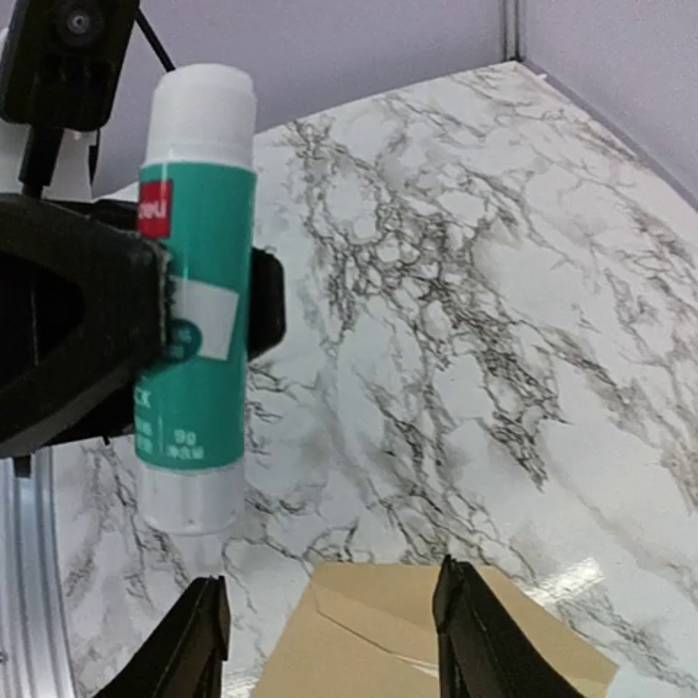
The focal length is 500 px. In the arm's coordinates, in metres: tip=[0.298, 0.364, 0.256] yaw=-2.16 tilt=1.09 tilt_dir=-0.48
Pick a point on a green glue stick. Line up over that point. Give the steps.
Green glue stick: pixel (198, 173)
Spot straight below the gripper: (397, 637)
Offset right in the image: about -0.004 m
Offset up in the image: about 0.050 m
Image right, in the arm's axes = (cos(yaw), sin(yaw)) = (cos(-2.16), sin(-2.16)) = (-0.556, -0.831)
Image up, in the arm's axes = (-sin(yaw), cos(yaw)) = (0.831, -0.556)
Move = offset right * image right + offset up * image up = -0.004 * (-0.556, -0.831) + 0.050 * (0.831, -0.556) = (0.044, -0.024) m
New position = tip + move = (0.298, 0.364) + (0.044, -0.024) = (0.342, 0.340) m
Length of the move = sqrt(0.044^2 + (-0.024)^2) = 0.050 m
Lined up before the move (within 0.02 m)? 0.050 >= 0.02, so no
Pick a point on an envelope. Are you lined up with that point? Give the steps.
Envelope: pixel (359, 636)
Spot straight below the gripper: (397, 637)
Offset right in the image: about -0.026 m
Offset up in the image: about 0.002 m
Image right, in the arm's axes = (cos(yaw), sin(yaw)) = (cos(-2.16), sin(-2.16)) = (-0.556, -0.831)
Image up, in the arm's axes = (-sin(yaw), cos(yaw)) = (0.831, -0.556)
Move = offset right * image right + offset up * image up = -0.026 * (-0.556, -0.831) + 0.002 * (0.831, -0.556) = (0.016, 0.020) m
New position = tip + move = (0.298, 0.364) + (0.016, 0.020) = (0.314, 0.384) m
Length of the move = sqrt(0.016^2 + 0.020^2) = 0.026 m
Lined up (within 0.02 m)? 0.026 >= 0.02, so no
